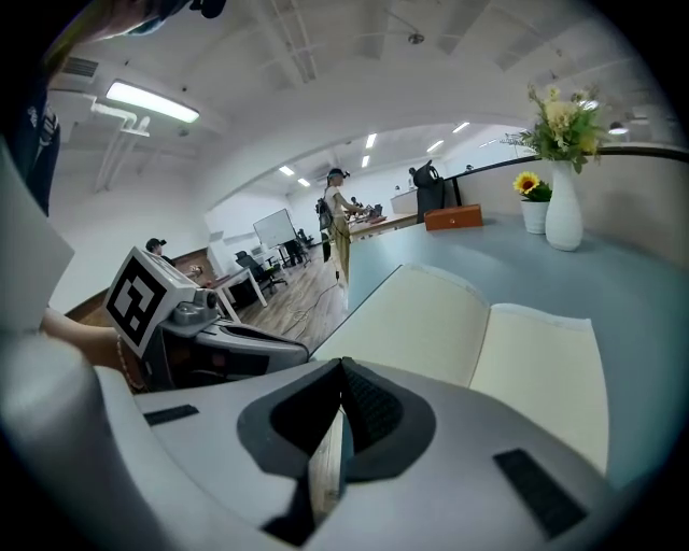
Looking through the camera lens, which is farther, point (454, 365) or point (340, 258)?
point (340, 258)

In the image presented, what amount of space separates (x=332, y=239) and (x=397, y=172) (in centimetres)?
362.6

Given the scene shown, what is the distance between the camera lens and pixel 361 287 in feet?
1.25

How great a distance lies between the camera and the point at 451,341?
0.457 feet

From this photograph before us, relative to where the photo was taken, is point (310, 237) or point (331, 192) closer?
point (331, 192)

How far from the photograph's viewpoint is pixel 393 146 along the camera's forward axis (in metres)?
3.75

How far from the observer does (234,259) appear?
3258 millimetres

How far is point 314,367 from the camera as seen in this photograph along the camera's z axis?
9.4 centimetres

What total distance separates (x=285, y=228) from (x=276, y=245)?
55.5 cm

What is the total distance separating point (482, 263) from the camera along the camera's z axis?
0.29 m

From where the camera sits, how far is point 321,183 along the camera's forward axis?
448.3 centimetres

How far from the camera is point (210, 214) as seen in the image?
8.683ft

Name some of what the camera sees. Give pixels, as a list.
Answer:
- small sunflower pot [532, 210]

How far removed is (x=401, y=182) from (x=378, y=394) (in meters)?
5.29

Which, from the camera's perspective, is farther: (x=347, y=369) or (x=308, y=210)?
(x=308, y=210)

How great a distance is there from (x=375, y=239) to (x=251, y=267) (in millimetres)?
3162

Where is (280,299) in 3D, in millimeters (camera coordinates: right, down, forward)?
(-1124, 375, 2802)

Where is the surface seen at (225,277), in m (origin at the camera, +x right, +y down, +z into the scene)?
(-1.730, -0.027, 2.092)
